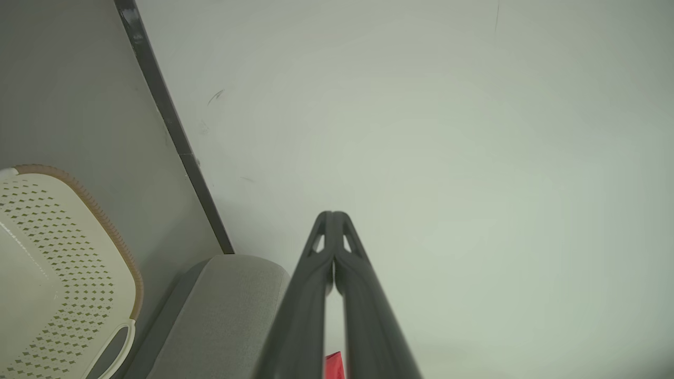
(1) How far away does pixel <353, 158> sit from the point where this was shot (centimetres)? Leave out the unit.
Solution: 80.3
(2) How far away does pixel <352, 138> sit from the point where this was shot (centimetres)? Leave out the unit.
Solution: 76.9
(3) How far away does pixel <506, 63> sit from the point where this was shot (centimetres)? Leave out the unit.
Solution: 63.7
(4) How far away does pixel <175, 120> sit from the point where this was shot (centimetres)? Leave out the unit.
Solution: 74.5
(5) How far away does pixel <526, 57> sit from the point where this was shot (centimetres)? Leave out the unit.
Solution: 62.3
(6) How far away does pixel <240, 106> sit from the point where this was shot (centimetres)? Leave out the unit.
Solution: 72.4
